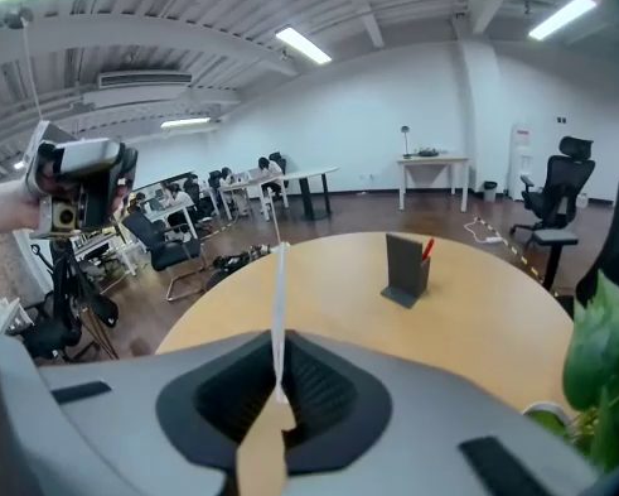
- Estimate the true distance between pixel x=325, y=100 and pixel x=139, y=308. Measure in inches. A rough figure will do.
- 180 in
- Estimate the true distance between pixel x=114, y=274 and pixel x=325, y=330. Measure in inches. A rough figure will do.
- 171 in
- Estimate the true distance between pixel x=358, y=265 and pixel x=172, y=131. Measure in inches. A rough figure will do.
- 214 in
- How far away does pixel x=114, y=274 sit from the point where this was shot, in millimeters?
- 2534 mm
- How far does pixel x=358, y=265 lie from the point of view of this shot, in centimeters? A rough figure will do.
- 60 cm
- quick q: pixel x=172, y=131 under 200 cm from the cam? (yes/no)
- no
